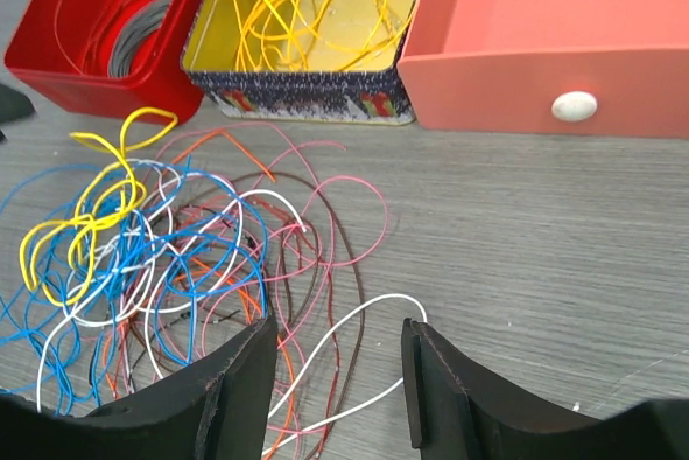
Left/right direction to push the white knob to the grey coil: left.
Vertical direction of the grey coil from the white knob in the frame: up
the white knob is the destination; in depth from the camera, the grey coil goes closer
